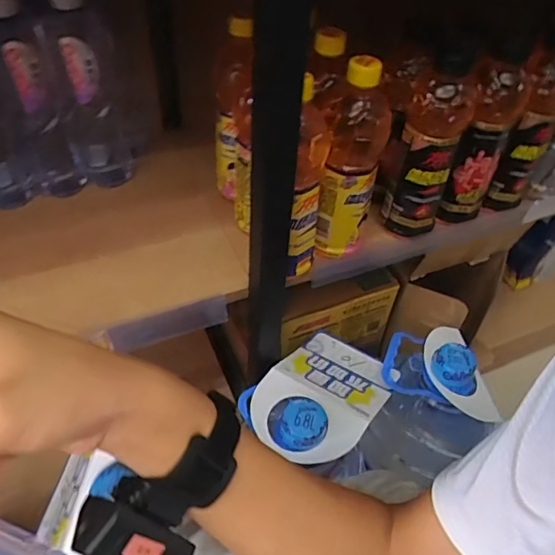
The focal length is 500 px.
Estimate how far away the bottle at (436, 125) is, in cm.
57.2
